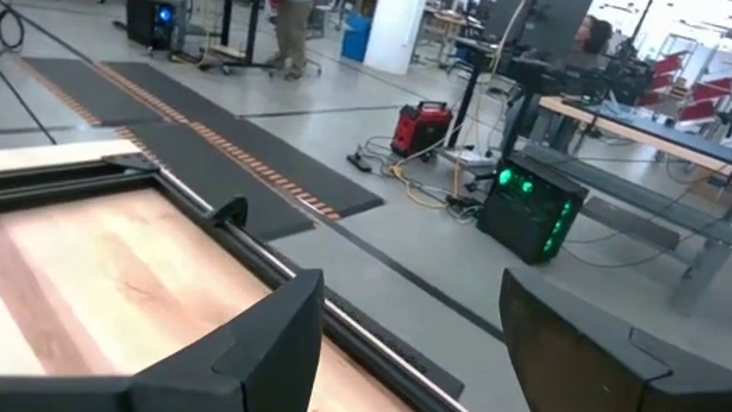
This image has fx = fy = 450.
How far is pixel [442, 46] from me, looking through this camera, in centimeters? about 609.1 cm
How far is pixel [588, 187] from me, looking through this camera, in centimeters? about 271.7 cm
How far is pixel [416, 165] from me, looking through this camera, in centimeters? about 357.4 cm
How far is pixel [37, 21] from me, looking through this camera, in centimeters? about 444.9 cm
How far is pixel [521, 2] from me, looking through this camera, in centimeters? about 297.1 cm
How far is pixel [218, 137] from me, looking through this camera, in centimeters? about 307.6 cm
